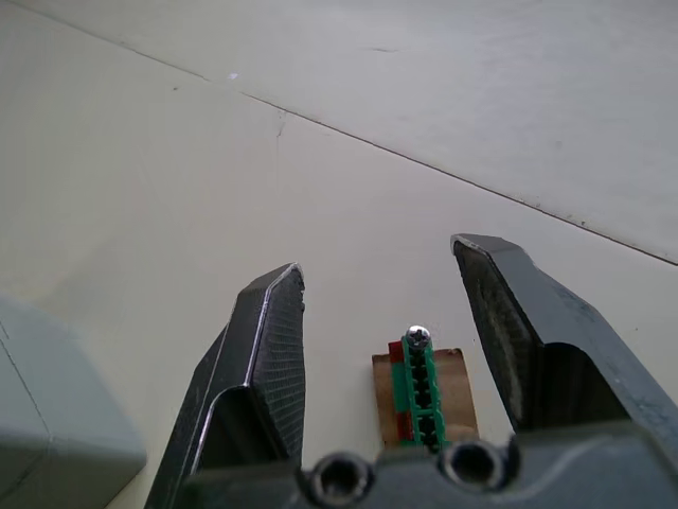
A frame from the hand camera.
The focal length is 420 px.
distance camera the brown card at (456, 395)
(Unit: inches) 4.2 in
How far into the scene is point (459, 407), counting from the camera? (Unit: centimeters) 10.5 cm
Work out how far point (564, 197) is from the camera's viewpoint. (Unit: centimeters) 14.4 cm
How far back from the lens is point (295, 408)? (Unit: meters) 0.085 m
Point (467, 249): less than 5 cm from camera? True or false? False
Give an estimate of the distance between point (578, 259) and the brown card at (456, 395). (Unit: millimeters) 63 mm
